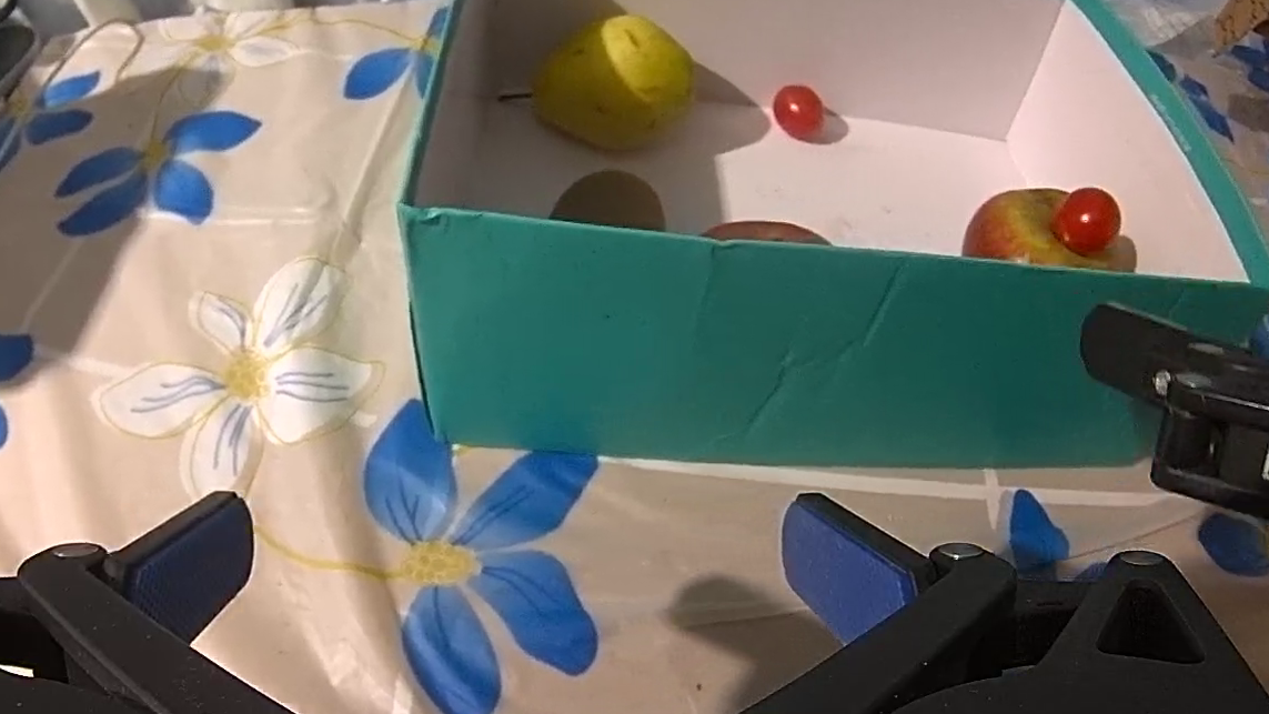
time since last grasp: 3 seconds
> How wide is the yellow pear seen at 616,83, for grasping purposes?
6.4 centimetres.
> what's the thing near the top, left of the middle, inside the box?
it's a yellowish-green pear with a thin dark stem.
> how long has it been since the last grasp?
3 seconds
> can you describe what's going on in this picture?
a robot gripper with blue pads is hovering over a table covered in a flowery cloth. in front of it there's an open box, green outside and white inside, holding some fruit and a couple of small red tomatoes.
> The apple seen at 1011,231 is how far from the camera?
27.3 centimetres.
> Please tell me whether the teal box seen at 734,343 or the object seen at 607,200 is farther from the camera.
The object seen at 607,200.
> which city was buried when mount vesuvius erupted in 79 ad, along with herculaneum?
pompeii
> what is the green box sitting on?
a floral tablecloth
> Estimate the camera's range to the yellow pear seen at 616,83.
33.6 centimetres.
